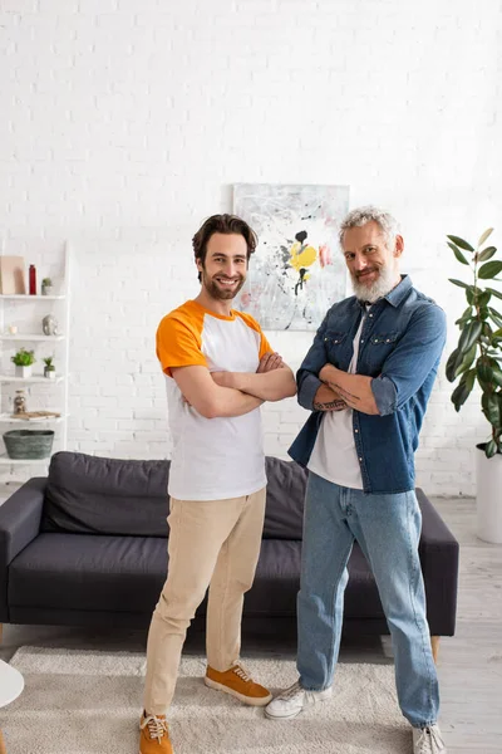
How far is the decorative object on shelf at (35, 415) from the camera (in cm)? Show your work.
Endpoints: (10, 416), (60, 414)
True span ≈ 34.7 cm
Apparent span = √((60 - 10)² + (416 - 414)²) = 50 px
Focal length ≈ 790 px
Distance = focal length × true span / apparent span = 790 × 34.7 / 50 = 548.3 cm
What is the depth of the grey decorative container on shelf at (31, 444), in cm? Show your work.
Endpoints: (2, 439), (53, 440)
True span ≈ 35.0 cm
Apparent span = √((53 - 2)² + (440 - 439)²) = 51 px
Distance = focal length × true span / apparent span = 790 × 35.0 / 51 = 542.2 cm
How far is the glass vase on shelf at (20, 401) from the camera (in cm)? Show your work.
Endpoints: (20, 389), (20, 415)
True span ≈ 18.7 cm
Apparent span = 415 - 389 = 26 px
Distance = focal length × true span / apparent span = 790 × 18.7 / 26 = 568.2 cm
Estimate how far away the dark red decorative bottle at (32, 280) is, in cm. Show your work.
Endpoints: (32, 264), (32, 295)
True span ≈ 21.7 cm
Apparent span = 295 - 264 = 31 px
Distance = focal length × true span / apparent span = 790 × 21.7 / 31 = 553.0 cm
